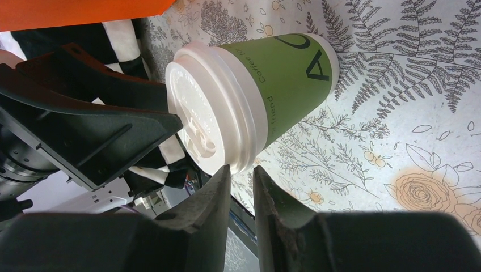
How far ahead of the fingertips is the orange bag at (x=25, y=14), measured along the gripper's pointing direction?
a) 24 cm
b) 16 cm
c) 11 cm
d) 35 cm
b
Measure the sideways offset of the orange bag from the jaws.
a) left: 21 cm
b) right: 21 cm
a
